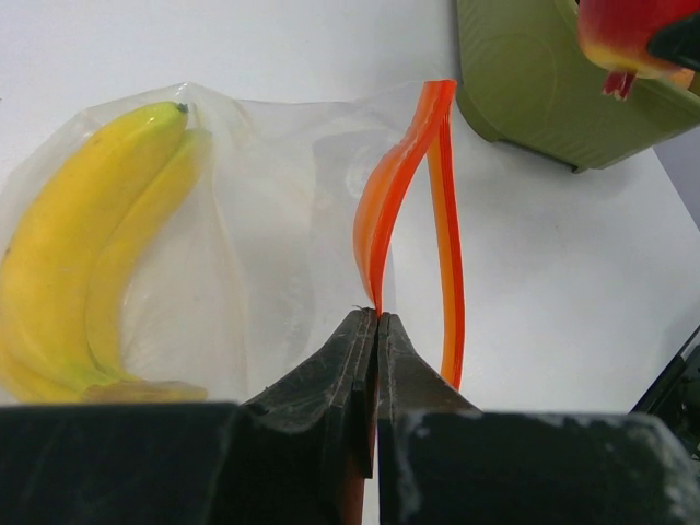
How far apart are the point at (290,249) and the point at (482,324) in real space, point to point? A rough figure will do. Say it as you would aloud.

Eight inches

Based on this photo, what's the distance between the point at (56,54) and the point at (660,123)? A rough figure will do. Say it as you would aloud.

Twenty-one inches

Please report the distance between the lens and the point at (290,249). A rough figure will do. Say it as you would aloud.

Fifteen inches

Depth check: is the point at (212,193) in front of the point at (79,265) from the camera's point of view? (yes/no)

No

